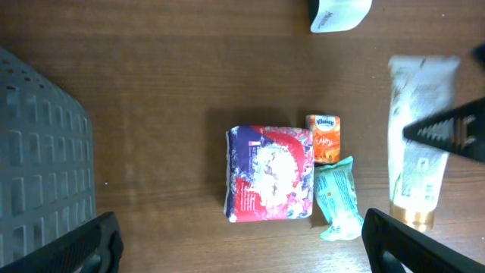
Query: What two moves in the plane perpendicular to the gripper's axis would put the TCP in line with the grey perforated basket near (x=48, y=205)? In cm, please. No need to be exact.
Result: left by 19 centimeters, then down by 9 centimeters
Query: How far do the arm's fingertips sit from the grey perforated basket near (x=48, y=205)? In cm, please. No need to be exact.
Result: about 23 centimeters
